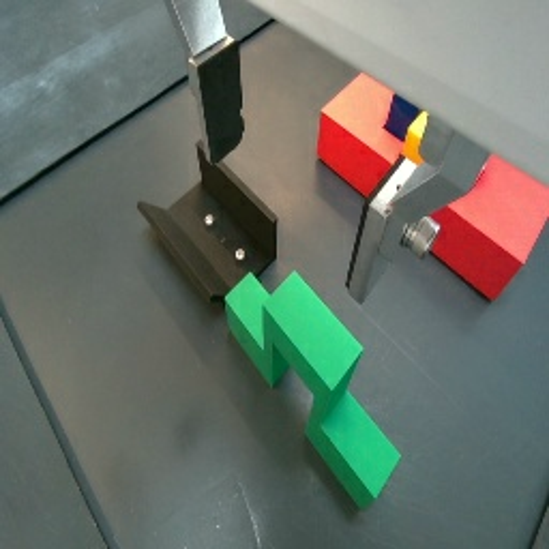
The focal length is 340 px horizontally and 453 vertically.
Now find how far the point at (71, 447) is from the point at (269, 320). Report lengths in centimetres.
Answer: 19.5 cm.
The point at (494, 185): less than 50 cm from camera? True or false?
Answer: True.
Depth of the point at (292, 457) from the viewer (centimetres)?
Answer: 27.5 cm.
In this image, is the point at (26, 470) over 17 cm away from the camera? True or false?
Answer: True.
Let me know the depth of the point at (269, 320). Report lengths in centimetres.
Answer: 22.6 cm.
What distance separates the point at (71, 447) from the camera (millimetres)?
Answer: 280 mm.
